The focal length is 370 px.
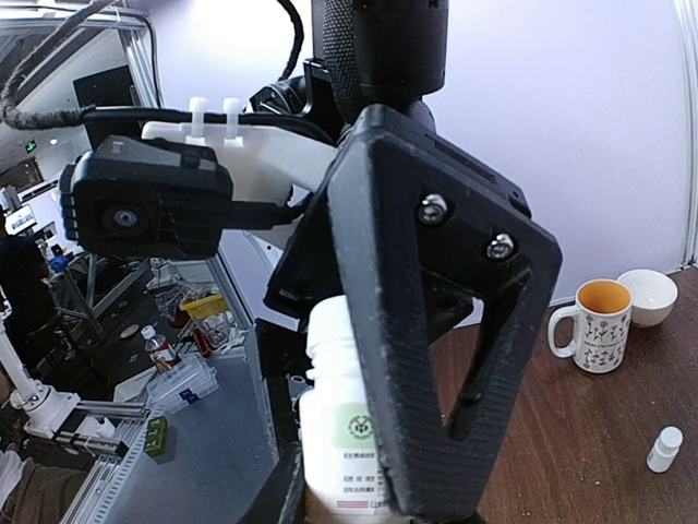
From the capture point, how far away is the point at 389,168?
7.5cm

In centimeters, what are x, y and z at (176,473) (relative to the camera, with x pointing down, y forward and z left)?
(36.6, 51.2, 30.6)

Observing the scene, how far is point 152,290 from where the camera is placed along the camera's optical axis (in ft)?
4.038

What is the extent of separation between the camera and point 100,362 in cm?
252.3

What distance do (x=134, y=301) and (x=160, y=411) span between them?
11.364ft

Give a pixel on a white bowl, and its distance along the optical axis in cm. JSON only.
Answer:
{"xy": [646, 297], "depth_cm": 50.3}

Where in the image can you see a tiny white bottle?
(663, 447)

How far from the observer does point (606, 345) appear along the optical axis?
0.429m

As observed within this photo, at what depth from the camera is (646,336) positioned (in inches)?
18.77

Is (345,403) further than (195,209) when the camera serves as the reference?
No

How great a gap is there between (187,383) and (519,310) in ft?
2.401

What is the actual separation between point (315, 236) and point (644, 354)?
23.67 inches

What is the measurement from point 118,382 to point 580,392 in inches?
109.39

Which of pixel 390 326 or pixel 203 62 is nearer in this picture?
pixel 390 326

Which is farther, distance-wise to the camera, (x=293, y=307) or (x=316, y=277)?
(x=293, y=307)

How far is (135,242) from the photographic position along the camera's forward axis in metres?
0.107

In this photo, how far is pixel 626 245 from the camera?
2.040ft

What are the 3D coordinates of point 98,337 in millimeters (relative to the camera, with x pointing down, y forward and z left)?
(738, 2864, 2409)

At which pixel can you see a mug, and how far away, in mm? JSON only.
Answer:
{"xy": [594, 324], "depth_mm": 426}

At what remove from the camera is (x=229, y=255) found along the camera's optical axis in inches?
28.73
